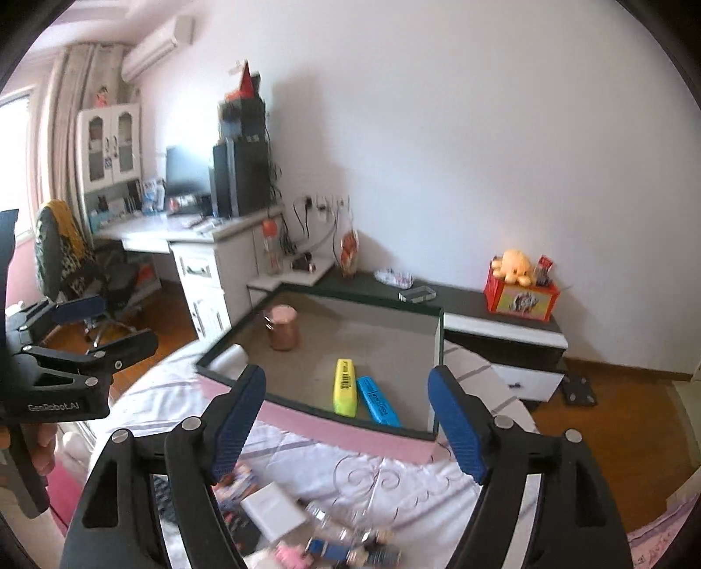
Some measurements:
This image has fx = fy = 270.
How far would I have to move to get from the white box at (x=274, y=510) to the jar at (x=282, y=327) in a straight line?
(A) 356 mm (B) 239 mm
Answer: B
How far would I have to move to get from the surface at (x=260, y=266) to the surface at (x=309, y=242) in a straight line?
(A) 296 mm (B) 1417 mm (C) 3099 mm (D) 648 mm
Answer: A
How far would I have to move to get from the surface at (x=153, y=259) to the surface at (x=491, y=314) in a straight line?
(A) 4007 mm (B) 1579 mm (C) 2515 mm
Answer: C
How far would I have to move to get from the surface at (x=302, y=388) to the surface at (x=436, y=484) in a straight line?
(A) 282 mm (B) 196 mm (C) 137 mm (D) 96 mm
Answer: B
Let me know the depth of the surface at (x=309, y=242).
(A) 2465 mm (B) 1392 mm
Answer: B
Compute the depth of the jar at (x=282, y=327) in camera coordinates.
(A) 1036 mm (B) 364 mm (C) 516 mm (D) 731 mm
Answer: B
I'd like to know which is nearer the camera: the surface at (x=436, y=484) or the surface at (x=567, y=335).
(A) the surface at (x=436, y=484) (B) the surface at (x=567, y=335)
Answer: A
Find the depth of the white box at (x=274, y=510).
(A) 174 mm (B) 82 mm
Answer: A
